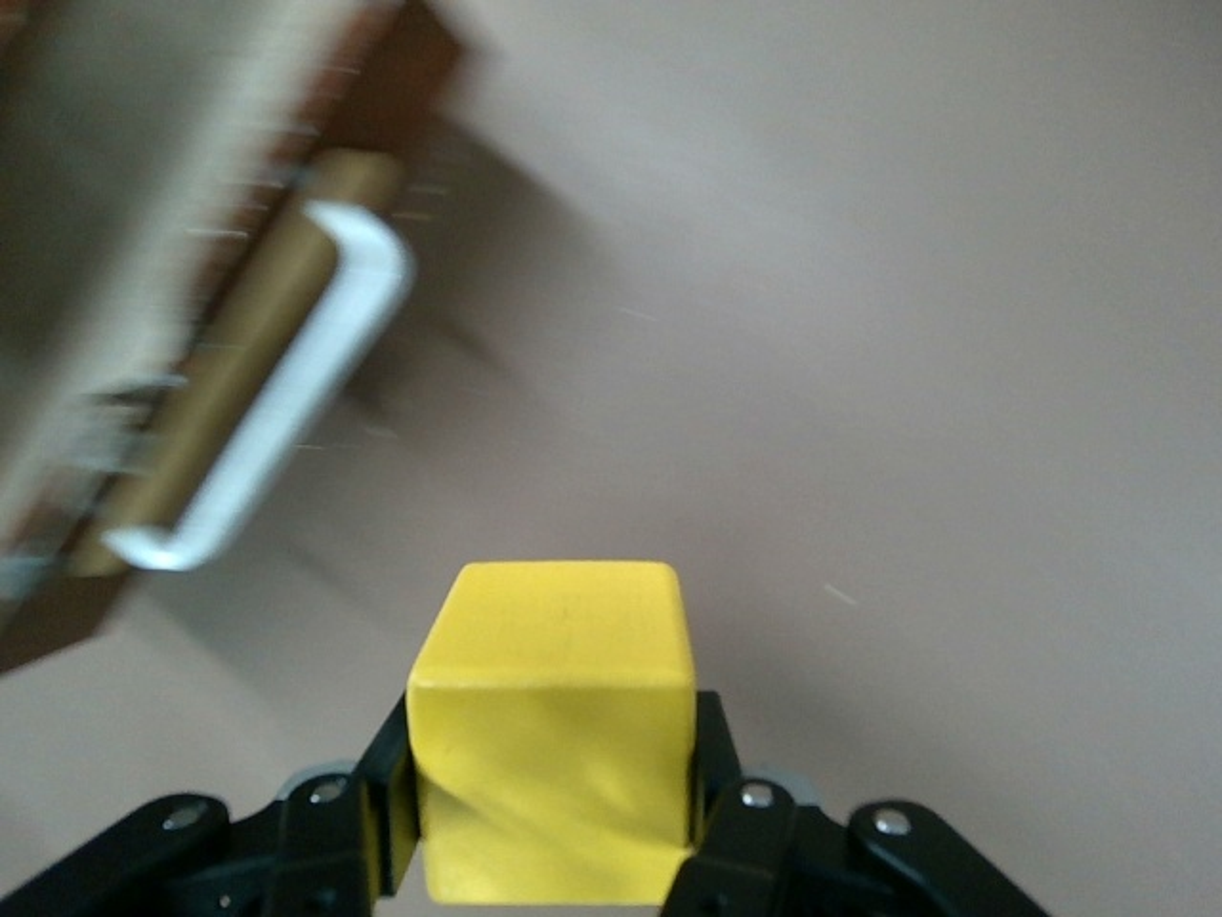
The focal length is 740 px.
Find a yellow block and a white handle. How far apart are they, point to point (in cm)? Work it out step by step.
Yellow block: pixel (554, 677), depth ≈ 12.7 cm
White handle: pixel (375, 272), depth ≈ 27.1 cm
Difference in the image plane ≈ 13.2 cm
Depth difference = 27.1 - 12.7 = 14.4 cm
Distance = √(difference in the image plane² + depth difference²) = √(13.2² + 14.4²) = 19.5 cm
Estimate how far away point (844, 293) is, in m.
0.385
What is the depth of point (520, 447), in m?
0.423
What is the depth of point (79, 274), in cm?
43.7
